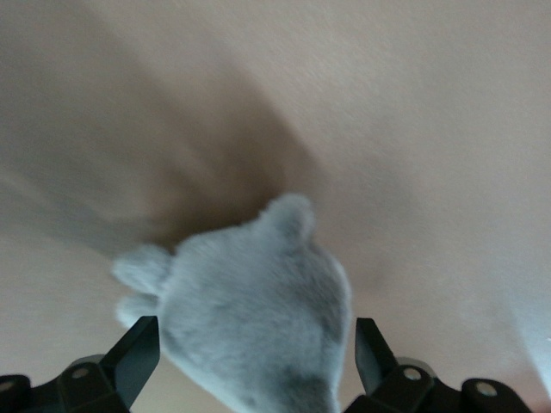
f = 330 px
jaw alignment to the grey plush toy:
left 0.3 cm, then up 2.3 cm
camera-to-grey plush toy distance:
13.4 cm
